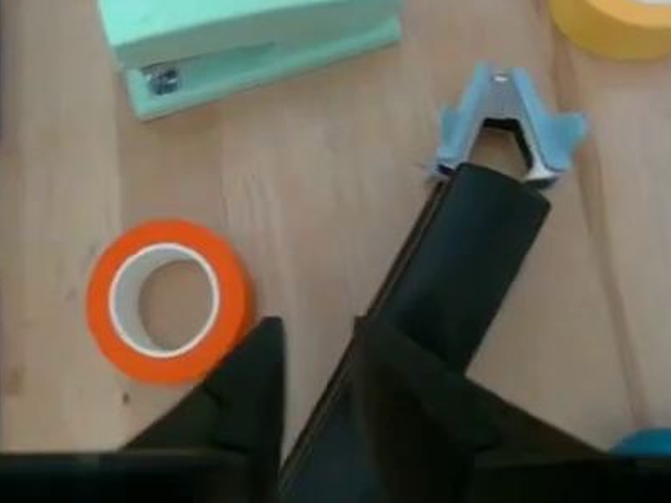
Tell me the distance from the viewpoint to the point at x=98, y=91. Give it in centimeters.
23.8 centimeters.

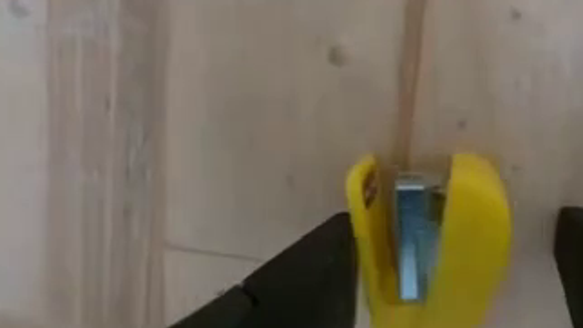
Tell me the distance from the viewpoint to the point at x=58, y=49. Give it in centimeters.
11.9 centimeters.

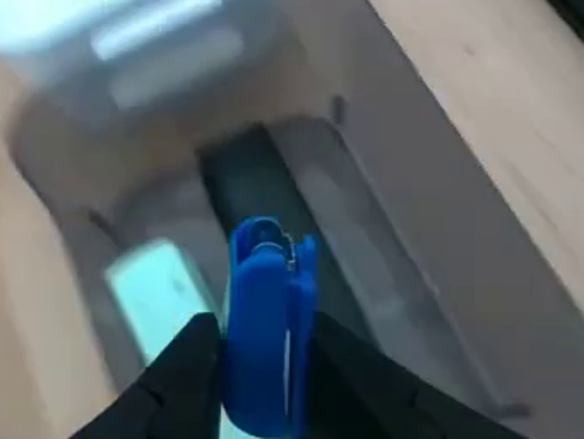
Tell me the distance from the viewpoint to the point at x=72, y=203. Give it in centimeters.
22.4 centimeters.

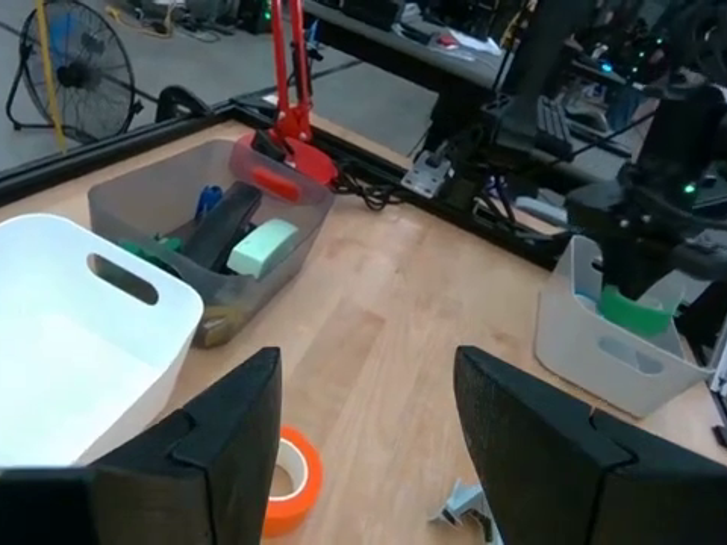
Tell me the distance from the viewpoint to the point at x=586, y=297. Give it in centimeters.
63.4 centimeters.

